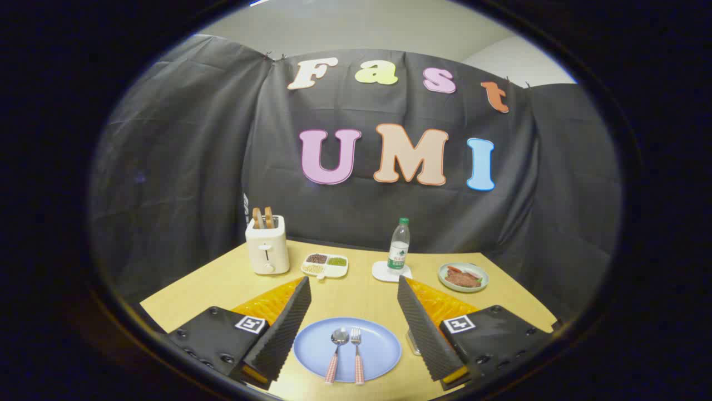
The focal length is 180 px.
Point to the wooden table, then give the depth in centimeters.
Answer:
(356, 294), 46.3 centimeters

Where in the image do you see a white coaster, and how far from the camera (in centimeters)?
(391, 272), 59.8 centimeters

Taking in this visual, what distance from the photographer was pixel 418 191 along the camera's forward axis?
0.79m

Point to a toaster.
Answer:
(267,250)

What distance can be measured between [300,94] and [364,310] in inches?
42.49

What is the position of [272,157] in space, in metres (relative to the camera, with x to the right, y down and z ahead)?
(-0.431, -0.287, 0.805)

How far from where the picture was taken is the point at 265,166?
818 mm

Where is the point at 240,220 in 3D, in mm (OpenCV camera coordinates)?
(-670, 81, 866)

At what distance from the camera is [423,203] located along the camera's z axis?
2.629 feet

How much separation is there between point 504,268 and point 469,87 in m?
1.22

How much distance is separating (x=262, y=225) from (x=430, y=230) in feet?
2.36

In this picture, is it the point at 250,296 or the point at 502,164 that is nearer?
the point at 250,296

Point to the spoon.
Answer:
[336,353]

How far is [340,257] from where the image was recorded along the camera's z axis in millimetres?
658

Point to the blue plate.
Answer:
[384,348]

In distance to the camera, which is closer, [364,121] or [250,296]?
[250,296]

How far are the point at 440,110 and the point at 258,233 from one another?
0.96 metres

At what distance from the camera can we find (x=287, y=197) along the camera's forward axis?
849 mm

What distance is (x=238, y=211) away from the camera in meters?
0.86

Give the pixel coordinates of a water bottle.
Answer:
(399, 247)

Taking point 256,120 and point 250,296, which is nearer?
point 250,296

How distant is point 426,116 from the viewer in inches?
28.21

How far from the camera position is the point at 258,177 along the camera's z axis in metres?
0.83
